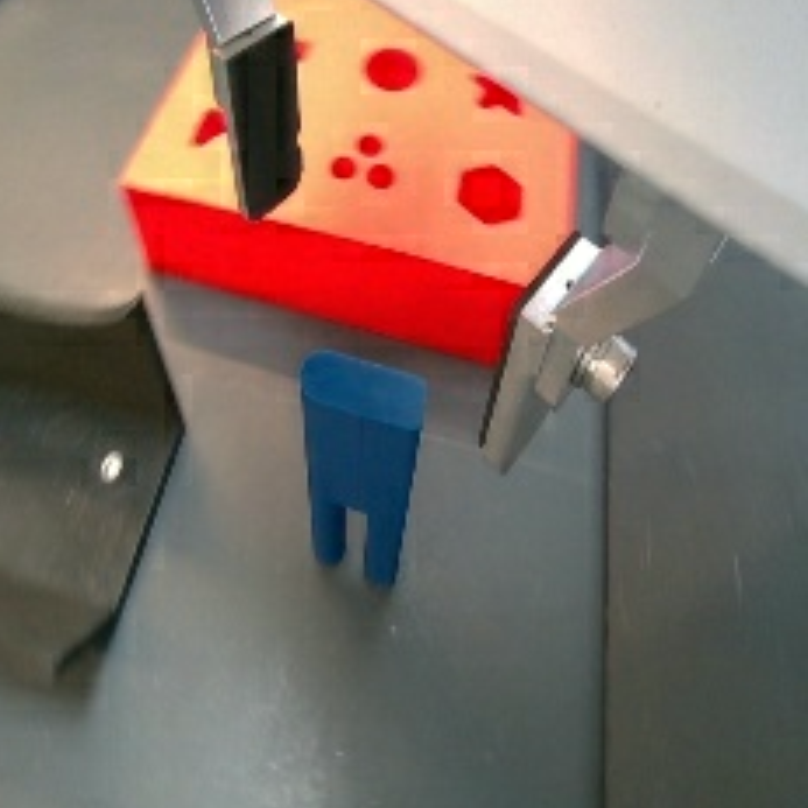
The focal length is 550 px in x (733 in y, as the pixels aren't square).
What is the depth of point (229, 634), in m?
0.235
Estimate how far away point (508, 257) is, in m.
0.261
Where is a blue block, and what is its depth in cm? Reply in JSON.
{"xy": [362, 417], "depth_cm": 16.5}
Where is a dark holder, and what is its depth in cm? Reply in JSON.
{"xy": [40, 487], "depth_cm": 25.5}
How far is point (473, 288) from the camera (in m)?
0.264
